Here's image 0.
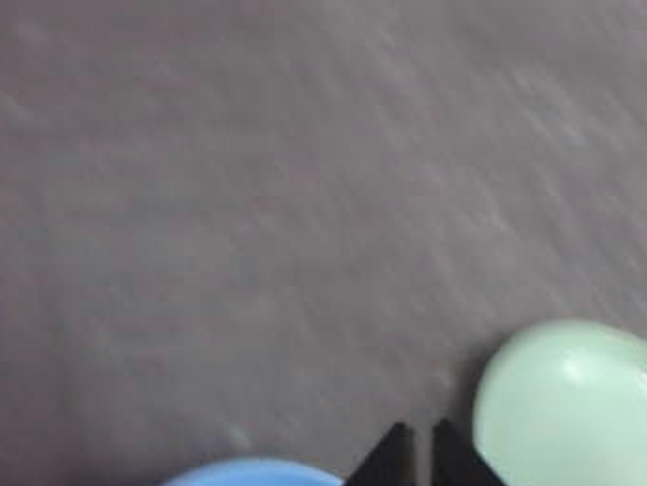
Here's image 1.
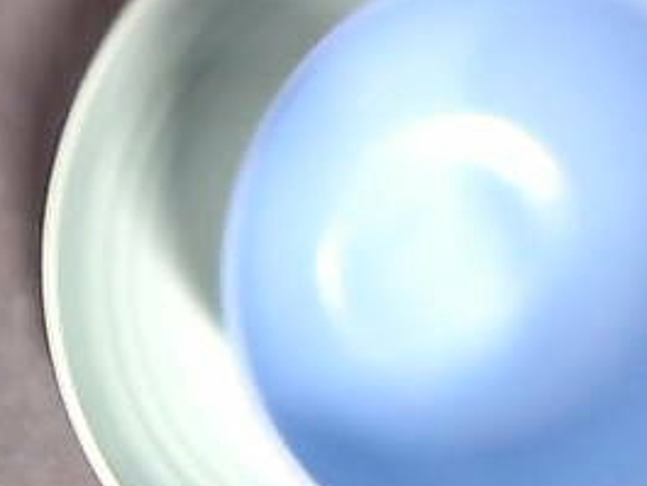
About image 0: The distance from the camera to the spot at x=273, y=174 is 54.0 cm.
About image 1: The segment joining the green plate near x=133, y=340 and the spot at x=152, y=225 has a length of 2.9 cm.
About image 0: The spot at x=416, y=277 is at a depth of 52.2 cm.
